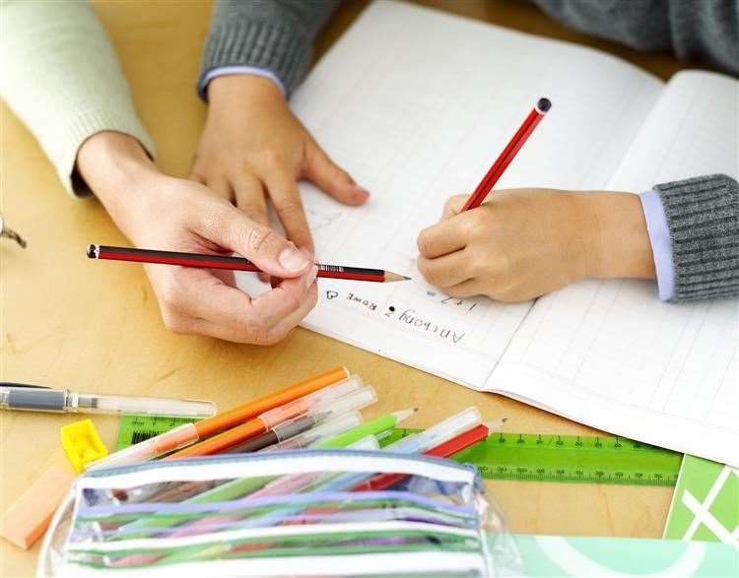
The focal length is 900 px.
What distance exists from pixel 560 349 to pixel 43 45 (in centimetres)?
58

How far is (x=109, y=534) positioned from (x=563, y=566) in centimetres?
30

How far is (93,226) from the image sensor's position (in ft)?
2.76

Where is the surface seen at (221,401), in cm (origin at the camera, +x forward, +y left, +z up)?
(70, 12, -9)

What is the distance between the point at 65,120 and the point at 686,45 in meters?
0.65

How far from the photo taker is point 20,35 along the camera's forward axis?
0.89 meters

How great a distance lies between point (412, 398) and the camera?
71cm

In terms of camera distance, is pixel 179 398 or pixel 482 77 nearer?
pixel 179 398

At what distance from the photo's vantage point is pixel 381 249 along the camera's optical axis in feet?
2.66

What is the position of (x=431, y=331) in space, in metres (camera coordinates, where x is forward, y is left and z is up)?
(0.75, -0.05, -0.04)

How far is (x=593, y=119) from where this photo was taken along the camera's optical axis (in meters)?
0.91

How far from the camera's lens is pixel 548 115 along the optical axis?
92cm

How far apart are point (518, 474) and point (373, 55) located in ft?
1.74

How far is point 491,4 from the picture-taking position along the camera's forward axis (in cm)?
107

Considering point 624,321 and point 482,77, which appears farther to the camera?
point 482,77

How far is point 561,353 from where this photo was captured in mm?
726

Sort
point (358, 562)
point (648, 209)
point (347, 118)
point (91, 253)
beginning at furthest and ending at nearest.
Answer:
point (347, 118)
point (648, 209)
point (91, 253)
point (358, 562)

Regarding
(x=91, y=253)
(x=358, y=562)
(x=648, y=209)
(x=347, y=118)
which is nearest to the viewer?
(x=358, y=562)

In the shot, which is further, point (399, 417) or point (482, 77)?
point (482, 77)

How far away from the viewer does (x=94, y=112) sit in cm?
85

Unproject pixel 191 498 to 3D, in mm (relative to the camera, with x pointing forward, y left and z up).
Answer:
(582, 115, -135)

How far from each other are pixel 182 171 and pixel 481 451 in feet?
1.37

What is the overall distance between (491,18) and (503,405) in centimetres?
54
